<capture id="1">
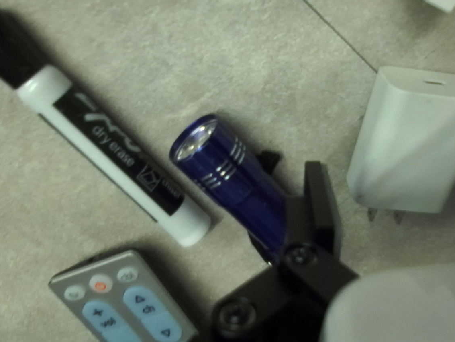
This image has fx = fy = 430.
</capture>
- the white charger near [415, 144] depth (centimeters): 15.2
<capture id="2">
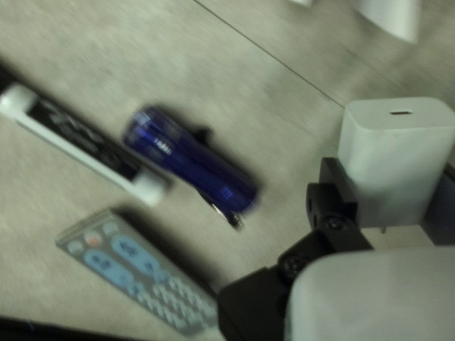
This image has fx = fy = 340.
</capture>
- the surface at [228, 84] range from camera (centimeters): 17.9
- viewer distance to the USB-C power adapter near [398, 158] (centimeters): 13.0
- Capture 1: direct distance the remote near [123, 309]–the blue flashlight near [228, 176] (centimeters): 9.8
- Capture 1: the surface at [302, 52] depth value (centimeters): 16.2
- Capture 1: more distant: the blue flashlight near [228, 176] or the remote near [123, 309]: remote
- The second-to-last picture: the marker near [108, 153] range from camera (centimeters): 16.9
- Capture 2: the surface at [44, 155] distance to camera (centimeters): 19.9
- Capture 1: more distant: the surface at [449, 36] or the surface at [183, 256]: surface at [183, 256]
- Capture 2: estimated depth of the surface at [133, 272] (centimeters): 24.1
